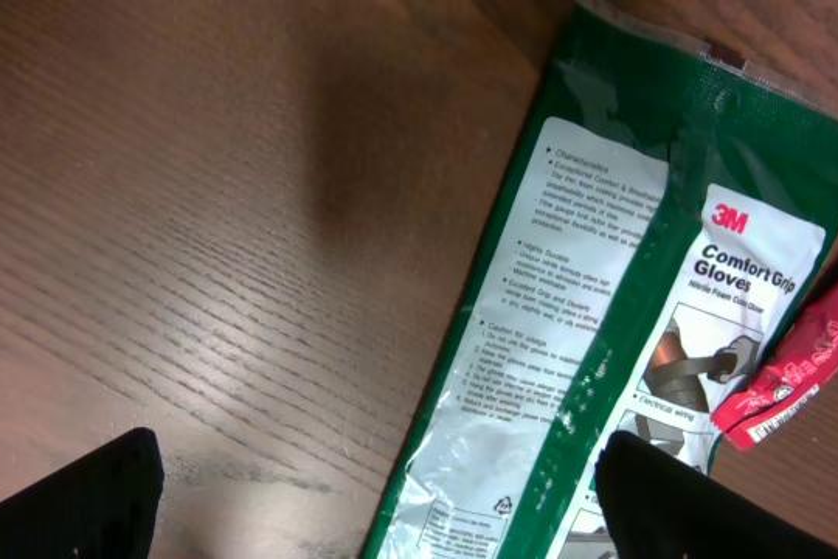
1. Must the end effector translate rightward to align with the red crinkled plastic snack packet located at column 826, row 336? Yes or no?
Yes.
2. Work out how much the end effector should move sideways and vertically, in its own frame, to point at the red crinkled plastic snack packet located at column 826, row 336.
0.18 m to the right, 0.04 m down.
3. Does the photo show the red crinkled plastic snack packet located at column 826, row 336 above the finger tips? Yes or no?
Yes.
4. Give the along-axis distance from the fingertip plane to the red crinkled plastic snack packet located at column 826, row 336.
0.10 m.
